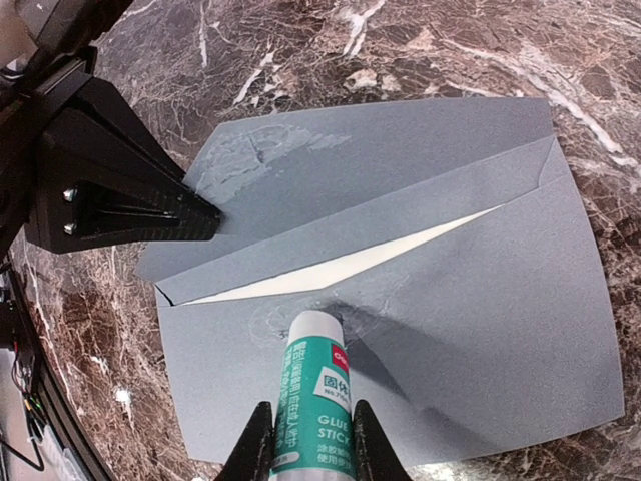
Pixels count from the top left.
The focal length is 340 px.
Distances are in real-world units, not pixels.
Prompt: How far do you reckon the spot at pixel 325,415 is from the spot at pixel 243,31?
Response: In the real scene, the spot at pixel 325,415 and the spot at pixel 243,31 are separated by 22.7 centimeters, point to point.

Prompt: How far do you reckon the spot at pixel 217,174 is from the spot at pixel 385,140?
Response: In the real scene, the spot at pixel 217,174 and the spot at pixel 385,140 are separated by 6.4 centimeters, point to point.

Prompt: How far do you reckon the spot at pixel 385,180 is from the spot at pixel 38,108?
Response: In the real scene, the spot at pixel 385,180 and the spot at pixel 38,108 are separated by 13.2 centimeters, point to point.

Prompt: Is the spot at pixel 385,180 located more distant from the camera compared to the spot at pixel 243,31?
Response: No.

Prompt: Depth estimate for the spot at pixel 273,128, please.
Response: The spot at pixel 273,128 sits 11.4 centimeters from the camera.

Prompt: From the camera, how far is the spot at pixel 217,174?
Response: From the look of it, the spot at pixel 217,174 is 12.6 centimeters from the camera.

